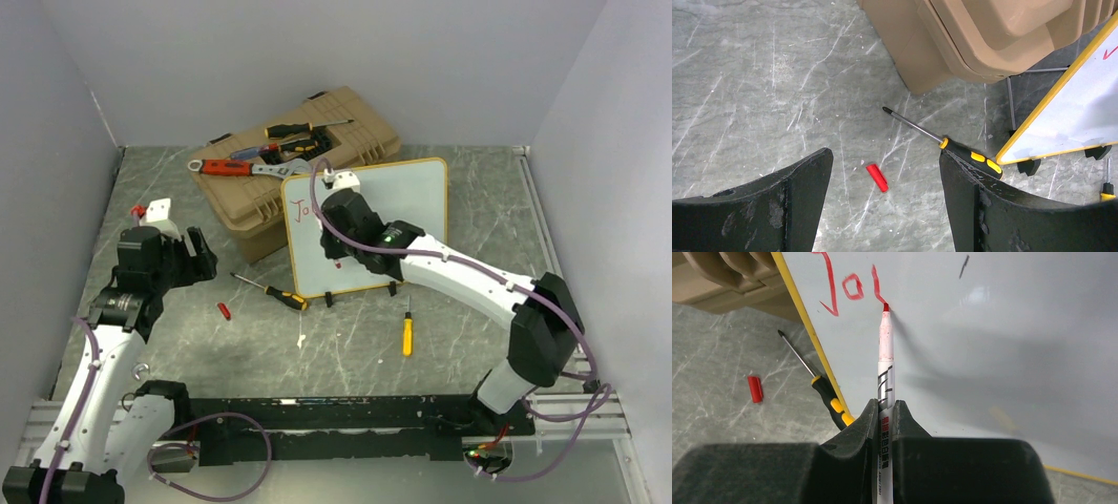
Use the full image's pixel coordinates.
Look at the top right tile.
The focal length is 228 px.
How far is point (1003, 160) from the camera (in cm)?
32.5
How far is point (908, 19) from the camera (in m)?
0.224
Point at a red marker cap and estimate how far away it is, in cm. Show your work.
Pixel: (877, 177)
Edges: (869, 163), (887, 190)
Size in the image = √((887 - 869)² + (190 - 163)²) = 32 px
True size ≈ 4.4 cm
Depth = focal length × true size / size in the image = 228 × 4.4 / 32 = 31.4 cm
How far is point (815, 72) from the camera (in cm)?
30.6
